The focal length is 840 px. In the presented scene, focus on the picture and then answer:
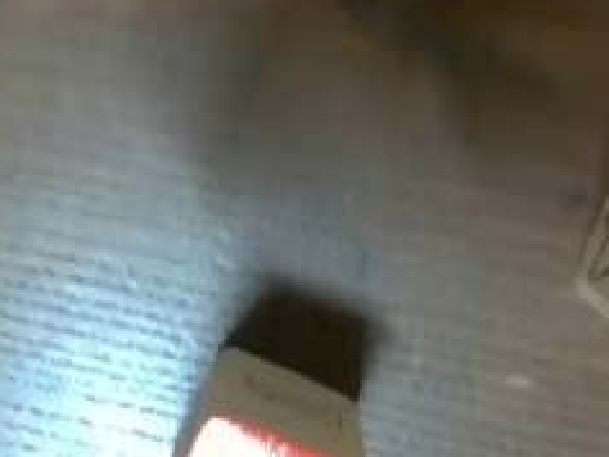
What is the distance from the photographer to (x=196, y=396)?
0.165m

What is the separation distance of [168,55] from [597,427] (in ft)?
0.352

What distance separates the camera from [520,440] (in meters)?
0.168

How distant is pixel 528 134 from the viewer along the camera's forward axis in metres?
0.154

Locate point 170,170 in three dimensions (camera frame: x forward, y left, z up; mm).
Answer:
(154, 25, 11)

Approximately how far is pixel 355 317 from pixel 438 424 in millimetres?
28

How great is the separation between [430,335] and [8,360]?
0.084 meters

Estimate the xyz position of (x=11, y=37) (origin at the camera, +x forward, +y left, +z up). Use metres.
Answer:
(0.148, 0.053, 0.035)

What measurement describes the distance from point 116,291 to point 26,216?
0.023m

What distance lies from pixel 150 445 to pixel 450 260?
2.76 inches

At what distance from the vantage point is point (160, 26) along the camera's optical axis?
0.487ft

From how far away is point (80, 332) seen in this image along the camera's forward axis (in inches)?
6.35

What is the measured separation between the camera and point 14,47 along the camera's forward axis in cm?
14.8

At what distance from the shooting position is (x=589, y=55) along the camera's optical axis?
152 mm

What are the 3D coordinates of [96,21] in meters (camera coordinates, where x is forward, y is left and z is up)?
(0.148, 0.037, 0.037)

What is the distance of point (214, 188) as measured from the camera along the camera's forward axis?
0.155 m

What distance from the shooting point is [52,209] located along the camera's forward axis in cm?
15.5
